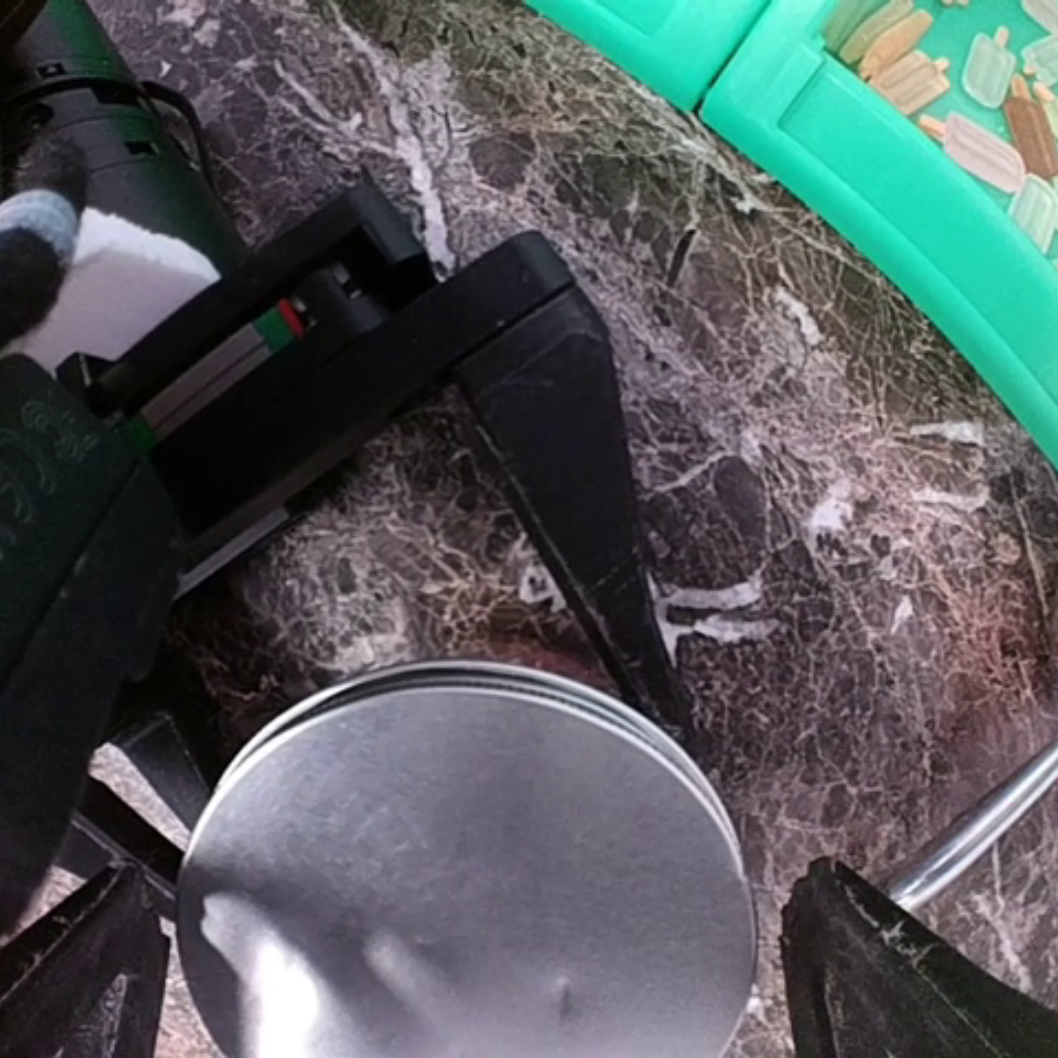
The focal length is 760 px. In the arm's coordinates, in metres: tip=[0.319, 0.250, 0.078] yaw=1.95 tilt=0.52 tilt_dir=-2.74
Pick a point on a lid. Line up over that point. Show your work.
Lid: at (470, 860)
Spot straight below the gripper: (474, 914)
Error right in the picture ≈ 0.000 m
Error up in the picture ≈ 0.010 m
Picture right, in the arm's axes = (cos(yaw), sin(yaw)) = (cos(1.95), sin(1.95)) = (-0.370, 0.929)
Picture up, in the arm's axes = (-sin(yaw), cos(yaw)) = (-0.929, -0.370)
Move = error right * picture right + error up * picture up = 0.000 * (-0.370, 0.929) + 0.010 * (-0.929, -0.370) = (-0.009, -0.004) m
Goal = tip + move = (0.319, 0.250) + (-0.009, -0.004) = (0.310, 0.246) m
Distance to move = sqrt((-0.009)^2 + (-0.004)^2) = 0.010 m
Already lined up (within 0.02 m)? 0.010 < 0.02, so yes
